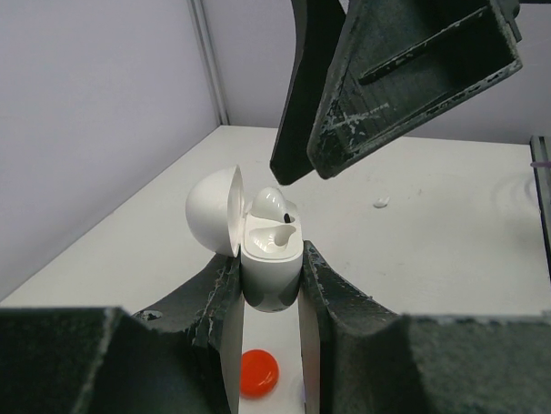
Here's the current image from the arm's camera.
Compared with pixel column 473, row 258, is pixel column 187, row 59 farther from the camera?
=> Yes.
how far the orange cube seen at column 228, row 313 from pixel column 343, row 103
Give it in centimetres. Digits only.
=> Orange cube not visible.
